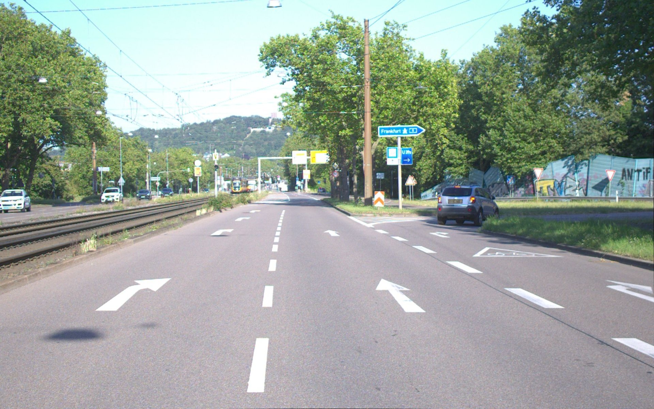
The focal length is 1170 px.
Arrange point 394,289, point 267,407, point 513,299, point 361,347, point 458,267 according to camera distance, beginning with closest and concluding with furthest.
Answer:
point 267,407 < point 361,347 < point 513,299 < point 394,289 < point 458,267

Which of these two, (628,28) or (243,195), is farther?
(243,195)

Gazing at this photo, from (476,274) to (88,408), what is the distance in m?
12.6

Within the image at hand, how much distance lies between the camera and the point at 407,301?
1542 centimetres

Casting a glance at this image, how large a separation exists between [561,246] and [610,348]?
1866 cm

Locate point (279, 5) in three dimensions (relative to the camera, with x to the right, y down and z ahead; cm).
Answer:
(-179, -757, 4566)

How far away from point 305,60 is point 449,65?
31.8 feet

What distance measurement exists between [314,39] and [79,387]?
68485mm

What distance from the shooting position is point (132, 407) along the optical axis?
800 centimetres

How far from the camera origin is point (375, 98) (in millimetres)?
71812

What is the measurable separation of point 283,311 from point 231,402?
5934 millimetres

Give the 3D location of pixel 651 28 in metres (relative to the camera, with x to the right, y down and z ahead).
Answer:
(9.33, -4.88, 33.30)

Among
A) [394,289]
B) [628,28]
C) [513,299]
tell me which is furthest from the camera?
[628,28]

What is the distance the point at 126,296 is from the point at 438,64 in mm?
59663

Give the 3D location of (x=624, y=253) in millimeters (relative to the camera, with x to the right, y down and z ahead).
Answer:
(6258, 1108, 24384)

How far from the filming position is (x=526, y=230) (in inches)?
1380

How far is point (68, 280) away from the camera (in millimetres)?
18286

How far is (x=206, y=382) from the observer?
916 cm

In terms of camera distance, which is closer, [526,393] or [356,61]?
[526,393]

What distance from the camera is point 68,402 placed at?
26.9 feet

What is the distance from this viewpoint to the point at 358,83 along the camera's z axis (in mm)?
75802

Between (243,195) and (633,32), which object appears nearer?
(633,32)

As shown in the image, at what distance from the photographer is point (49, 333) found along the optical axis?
471 inches
